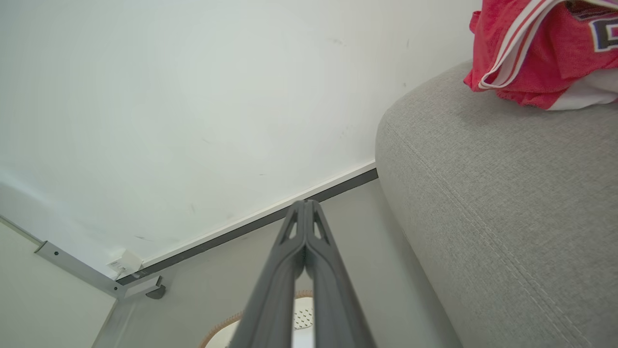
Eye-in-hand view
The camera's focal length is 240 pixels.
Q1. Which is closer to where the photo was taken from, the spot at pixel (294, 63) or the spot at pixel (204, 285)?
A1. spot at pixel (294, 63)

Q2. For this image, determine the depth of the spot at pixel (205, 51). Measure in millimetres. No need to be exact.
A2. 539

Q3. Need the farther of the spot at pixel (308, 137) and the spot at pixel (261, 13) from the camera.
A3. spot at pixel (308, 137)

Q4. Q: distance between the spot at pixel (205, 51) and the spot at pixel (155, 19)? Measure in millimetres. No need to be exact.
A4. 118

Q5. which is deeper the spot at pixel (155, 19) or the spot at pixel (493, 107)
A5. spot at pixel (155, 19)

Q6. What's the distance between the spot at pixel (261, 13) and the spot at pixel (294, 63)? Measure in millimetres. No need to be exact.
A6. 121

